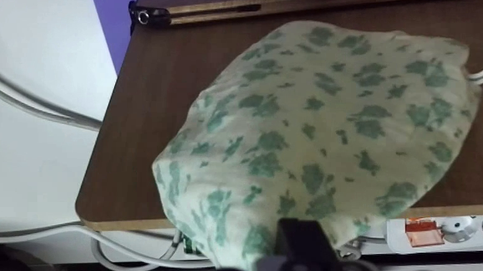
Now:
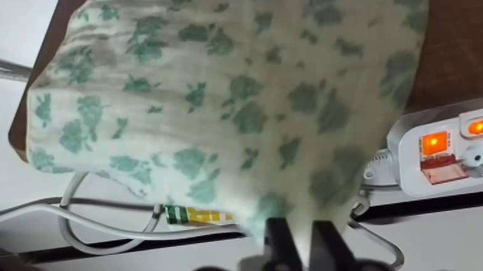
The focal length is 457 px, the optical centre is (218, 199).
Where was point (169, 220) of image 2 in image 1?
[186, 250]
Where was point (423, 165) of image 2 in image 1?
[407, 227]
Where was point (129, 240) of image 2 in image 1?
[147, 264]
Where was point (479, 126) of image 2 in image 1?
hidden
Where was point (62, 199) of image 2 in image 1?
hidden
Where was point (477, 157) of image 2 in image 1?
[456, 224]
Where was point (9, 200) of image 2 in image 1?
[51, 219]
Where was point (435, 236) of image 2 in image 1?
out of view
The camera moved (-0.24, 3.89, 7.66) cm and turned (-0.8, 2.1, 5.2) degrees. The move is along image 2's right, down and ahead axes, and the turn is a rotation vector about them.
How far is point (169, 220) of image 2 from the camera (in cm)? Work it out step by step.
In image 1: (186, 250)
Lens distortion: small
Without the rotation = (186, 250) rotated by (0.8, -2.1, -5.2) degrees = (174, 247)
Parallax in y = 247 - 220 = 27 px
Pixels from centre = 247 - 199 = 48 px
Depth = (focal length * move down - pixels from centre * move ahead) / parallax = (457 * 3.89 - 48 * 7.66) / 27 = (1777.73 - 367.68) / 27 = 1410.05 / 27 = 52.2 cm
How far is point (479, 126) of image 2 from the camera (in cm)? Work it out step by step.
In image 1: hidden, so can't triangulate
Depth ≈ 40.1 cm
